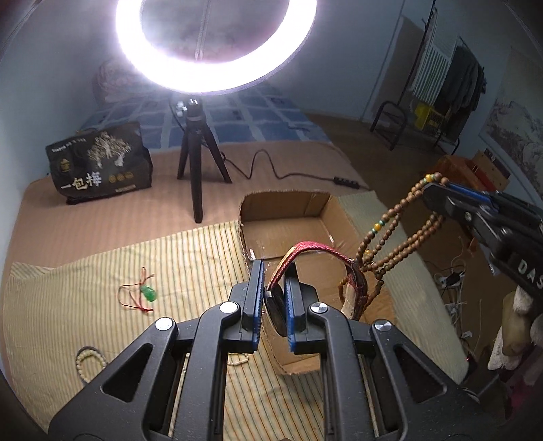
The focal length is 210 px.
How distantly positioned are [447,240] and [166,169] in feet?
4.808

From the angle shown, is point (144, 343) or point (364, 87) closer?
point (144, 343)

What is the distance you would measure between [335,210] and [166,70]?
0.346m

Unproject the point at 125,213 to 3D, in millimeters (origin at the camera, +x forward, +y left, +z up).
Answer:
(330, 281, 2)

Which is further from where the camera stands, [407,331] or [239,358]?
[407,331]

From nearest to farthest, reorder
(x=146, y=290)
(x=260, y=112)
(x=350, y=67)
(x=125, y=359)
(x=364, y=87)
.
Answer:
1. (x=125, y=359)
2. (x=146, y=290)
3. (x=260, y=112)
4. (x=350, y=67)
5. (x=364, y=87)

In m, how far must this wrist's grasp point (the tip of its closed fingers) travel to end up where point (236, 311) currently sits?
0.059

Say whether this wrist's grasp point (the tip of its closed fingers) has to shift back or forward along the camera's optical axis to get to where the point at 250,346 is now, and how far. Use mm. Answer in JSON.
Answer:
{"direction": "back", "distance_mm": 67}

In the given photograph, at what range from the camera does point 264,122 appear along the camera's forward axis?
0.690 m

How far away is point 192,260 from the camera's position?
0.983 feet

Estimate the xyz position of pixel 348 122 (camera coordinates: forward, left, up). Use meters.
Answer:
(1.783, -0.737, 0.884)

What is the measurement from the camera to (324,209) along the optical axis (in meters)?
0.384

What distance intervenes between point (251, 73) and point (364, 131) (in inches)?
72.65

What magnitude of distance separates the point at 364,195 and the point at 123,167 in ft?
1.751

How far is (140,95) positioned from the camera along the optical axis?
2.454 feet

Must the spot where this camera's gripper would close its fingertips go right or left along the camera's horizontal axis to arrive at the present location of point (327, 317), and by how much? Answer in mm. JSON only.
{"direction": "right", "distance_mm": 20}

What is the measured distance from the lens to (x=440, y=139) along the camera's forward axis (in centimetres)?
209.9

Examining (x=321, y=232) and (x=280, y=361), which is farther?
(x=321, y=232)

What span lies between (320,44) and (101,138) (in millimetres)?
1668

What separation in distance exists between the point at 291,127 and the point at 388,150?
1295mm

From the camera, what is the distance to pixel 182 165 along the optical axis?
38.9cm

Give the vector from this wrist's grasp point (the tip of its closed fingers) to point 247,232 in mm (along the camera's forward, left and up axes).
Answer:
(214, 40, 5)

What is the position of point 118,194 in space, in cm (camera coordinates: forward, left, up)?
(35.0, 32.2, 4.0)

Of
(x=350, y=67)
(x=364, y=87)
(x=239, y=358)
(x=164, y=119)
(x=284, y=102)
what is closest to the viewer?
(x=239, y=358)

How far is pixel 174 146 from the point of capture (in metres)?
0.509

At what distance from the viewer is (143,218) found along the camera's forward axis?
13.07 inches

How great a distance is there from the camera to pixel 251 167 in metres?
0.472
